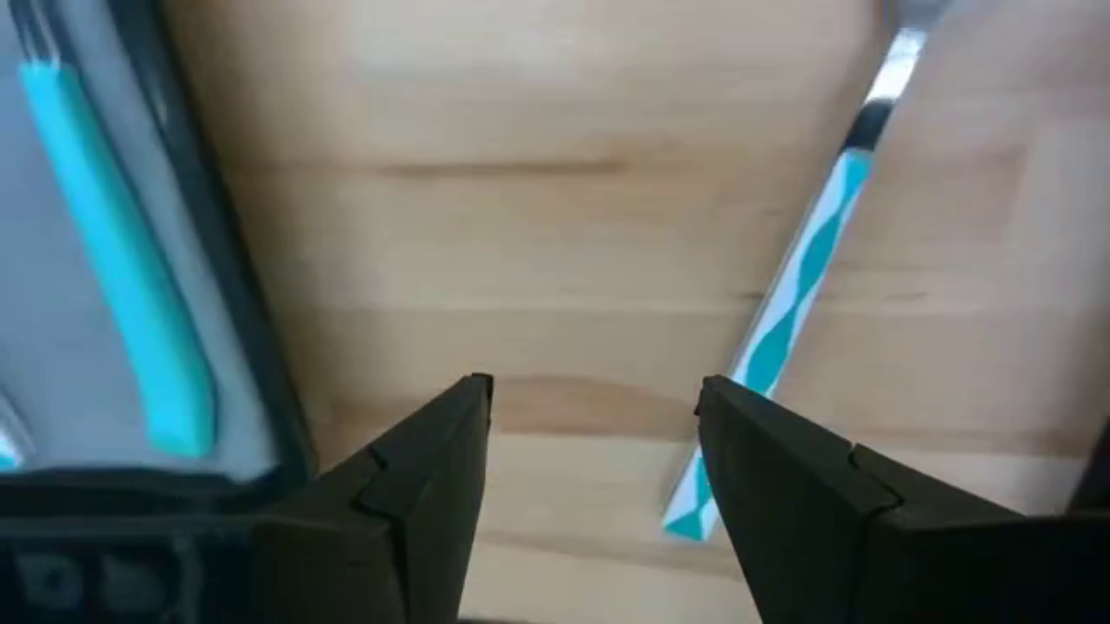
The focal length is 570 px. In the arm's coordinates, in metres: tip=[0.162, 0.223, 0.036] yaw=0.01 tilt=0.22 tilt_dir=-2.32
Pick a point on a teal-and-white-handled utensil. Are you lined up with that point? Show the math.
Teal-and-white-handled utensil: pixel (783, 330)
Spot straight below the gripper: (619, 290)
Offset right in the picture ≈ 0.042 m
Offset up in the picture ≈ -0.004 m
Picture right, in the arm's axes = (cos(yaw), sin(yaw)) = (cos(0.01), sin(0.01)) = (1.000, 0.010)
Picture up, in the arm's axes = (-sin(yaw), cos(yaw)) = (-0.010, 1.000)
Move = offset right * picture right + offset up * picture up = 0.042 * (1.000, 0.010) + (-0.004) * (-0.010, 1.000) = (0.042, -0.004) m
New position = tip + move = (0.162, 0.223) + (0.042, -0.004) = (0.204, 0.219) m
Distance to move = sqrt(0.042^2 + (-0.004)^2) = 0.042 m
Lined up (within 0.02 m)? 0.042 >= 0.02, so no
